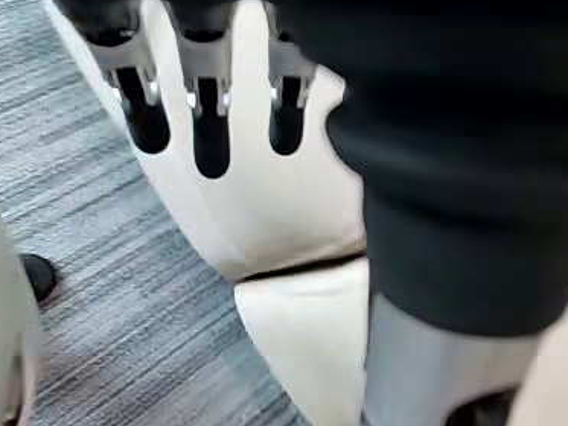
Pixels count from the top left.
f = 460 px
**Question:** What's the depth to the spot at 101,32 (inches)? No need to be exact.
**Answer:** I'd estimate 4 inches.

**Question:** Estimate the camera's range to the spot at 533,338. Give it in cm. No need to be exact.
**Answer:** The camera is 7 centimeters from the spot at 533,338.

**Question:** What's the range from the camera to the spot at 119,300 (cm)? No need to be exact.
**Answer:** I'd estimate 59 centimeters.

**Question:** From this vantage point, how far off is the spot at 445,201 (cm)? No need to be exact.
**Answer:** I'd say 6 centimeters.

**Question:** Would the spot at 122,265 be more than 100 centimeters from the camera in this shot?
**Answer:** no

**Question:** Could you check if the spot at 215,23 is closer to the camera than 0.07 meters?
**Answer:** no

